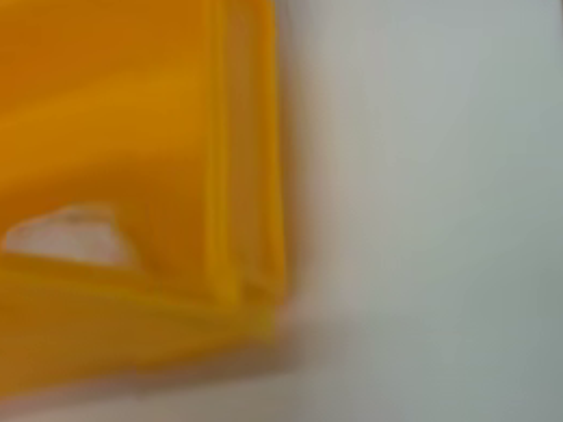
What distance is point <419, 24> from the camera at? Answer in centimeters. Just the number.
44.1

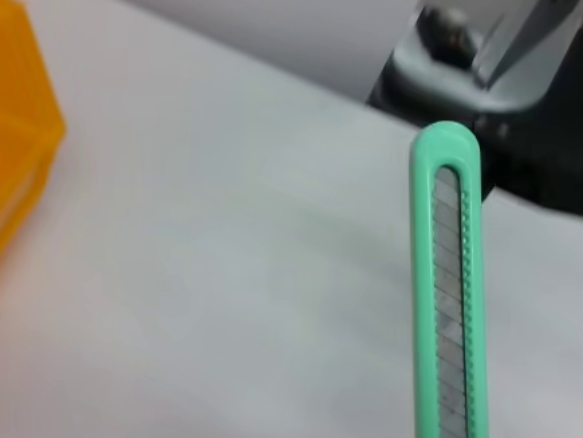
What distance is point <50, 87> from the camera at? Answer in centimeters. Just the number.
41.6

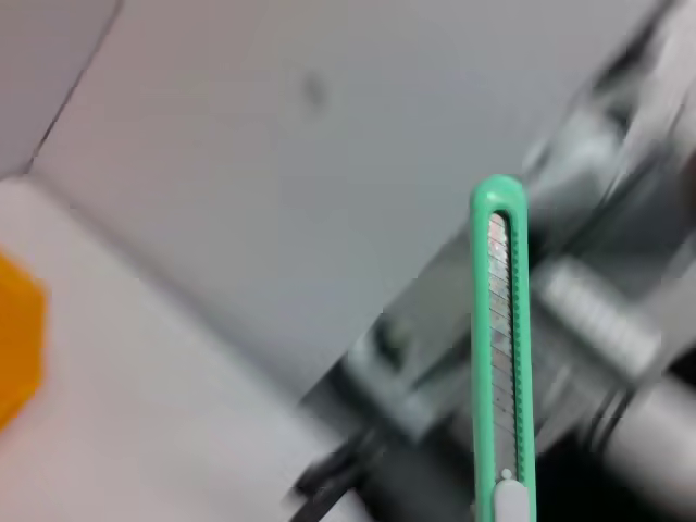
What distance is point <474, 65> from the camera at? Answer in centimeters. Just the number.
62.7

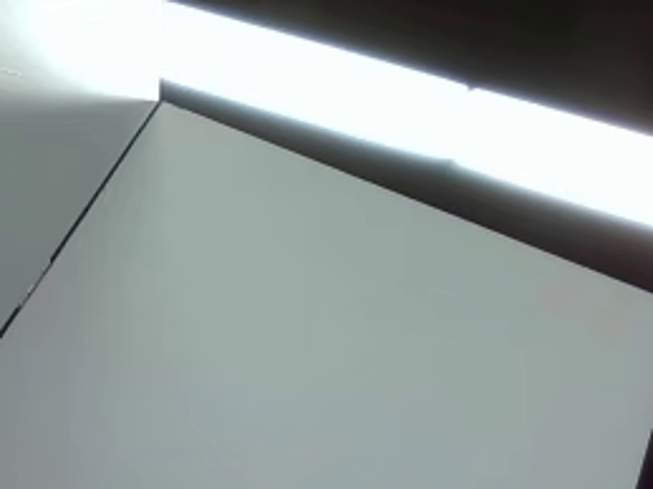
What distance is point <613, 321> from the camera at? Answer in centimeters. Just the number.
99.8

